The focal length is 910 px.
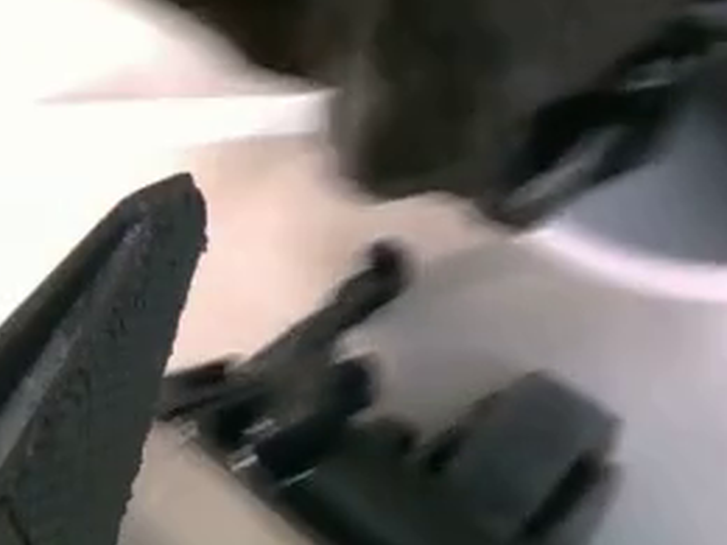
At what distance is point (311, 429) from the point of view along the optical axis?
1.507 ft

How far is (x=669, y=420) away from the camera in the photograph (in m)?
0.599

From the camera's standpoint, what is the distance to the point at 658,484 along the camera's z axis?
60.7 centimetres

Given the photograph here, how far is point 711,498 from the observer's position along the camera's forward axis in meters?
0.586
